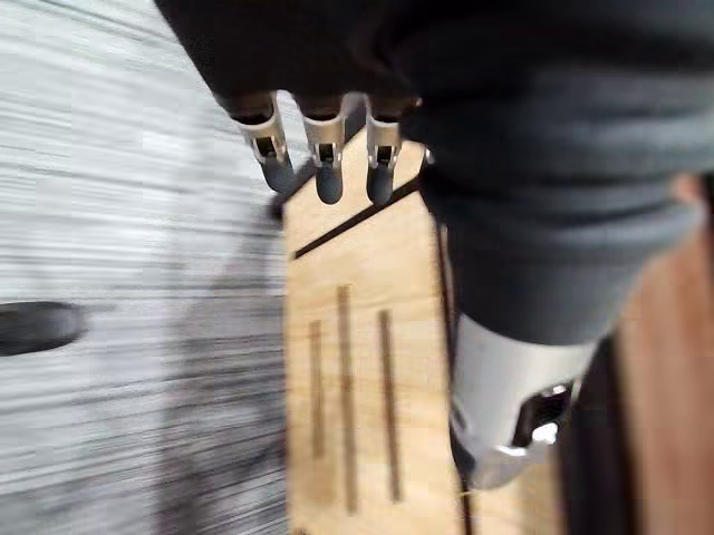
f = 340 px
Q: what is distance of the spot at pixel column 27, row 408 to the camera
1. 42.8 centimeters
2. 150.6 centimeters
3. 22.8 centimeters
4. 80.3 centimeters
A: 1.
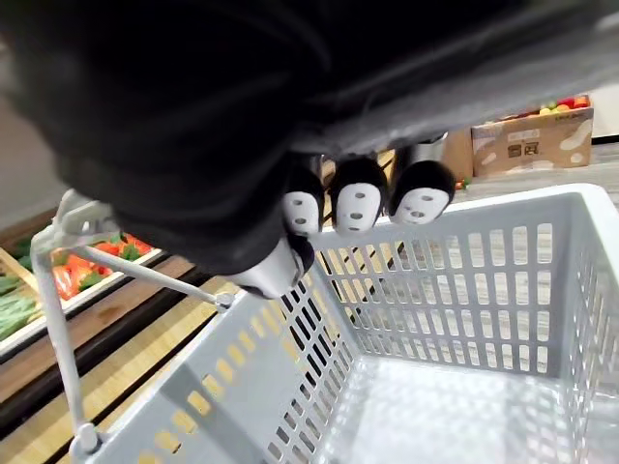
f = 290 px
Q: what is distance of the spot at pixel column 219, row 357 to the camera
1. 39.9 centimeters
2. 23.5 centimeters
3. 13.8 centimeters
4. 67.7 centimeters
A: 2.
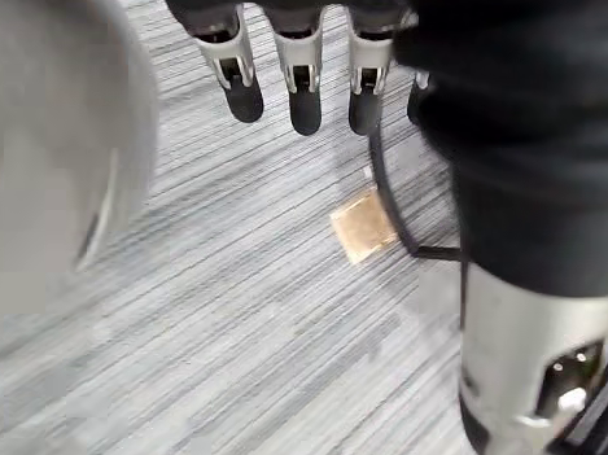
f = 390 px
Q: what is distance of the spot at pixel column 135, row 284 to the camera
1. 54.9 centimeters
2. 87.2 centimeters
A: 1.
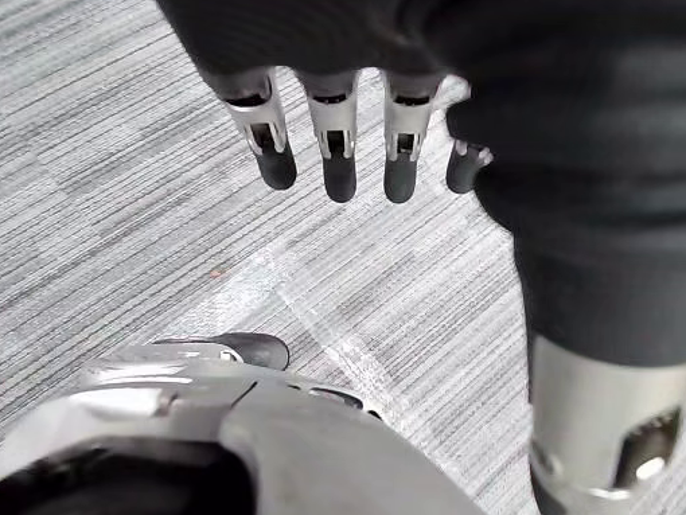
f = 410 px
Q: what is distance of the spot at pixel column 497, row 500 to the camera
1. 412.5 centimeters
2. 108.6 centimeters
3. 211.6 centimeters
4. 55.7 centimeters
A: 4.
